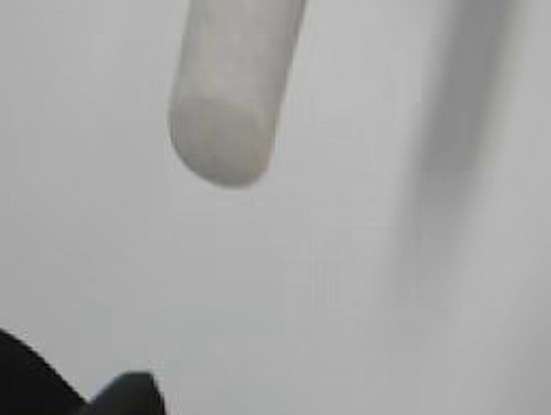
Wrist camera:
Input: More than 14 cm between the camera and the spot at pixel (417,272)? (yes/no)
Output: yes
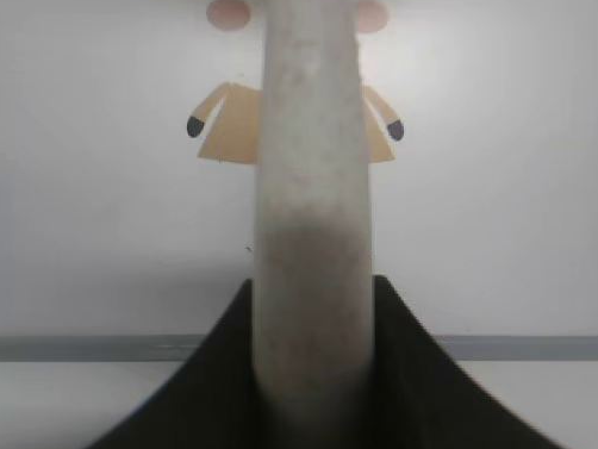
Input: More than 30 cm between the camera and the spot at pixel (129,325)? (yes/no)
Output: no
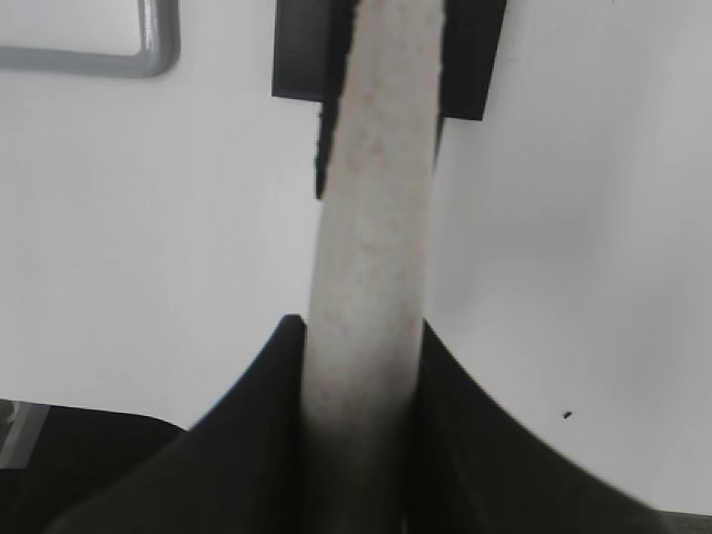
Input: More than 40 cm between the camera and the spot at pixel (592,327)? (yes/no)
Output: no
